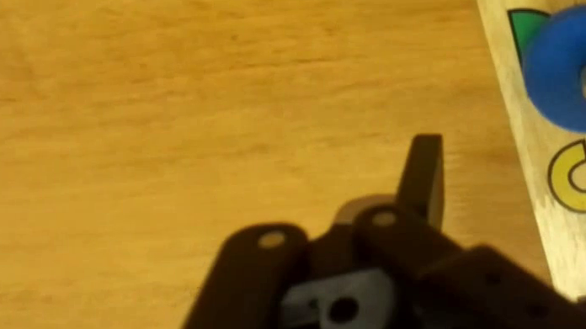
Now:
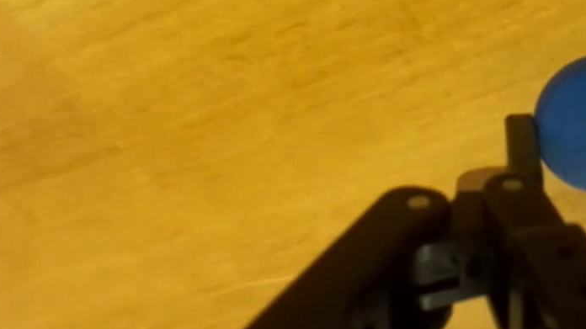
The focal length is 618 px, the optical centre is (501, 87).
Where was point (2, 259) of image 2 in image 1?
out of view
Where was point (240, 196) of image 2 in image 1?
out of view
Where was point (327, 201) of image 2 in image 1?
out of view
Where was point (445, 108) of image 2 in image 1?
[61, 171]
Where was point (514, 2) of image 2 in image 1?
[146, 79]
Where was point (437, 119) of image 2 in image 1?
[51, 182]
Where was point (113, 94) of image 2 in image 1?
out of view
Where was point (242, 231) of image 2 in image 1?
out of view
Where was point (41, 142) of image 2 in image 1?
out of view
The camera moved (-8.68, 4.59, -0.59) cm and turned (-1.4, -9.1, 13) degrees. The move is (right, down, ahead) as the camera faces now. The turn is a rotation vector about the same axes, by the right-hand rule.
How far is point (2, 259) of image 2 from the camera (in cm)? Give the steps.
In image 1: out of view, so can't triangulate
Depth by eye ≈ 30.0 cm
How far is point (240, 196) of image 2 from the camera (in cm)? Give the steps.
In image 1: out of view, so can't triangulate
Depth by eye ≈ 27.2 cm
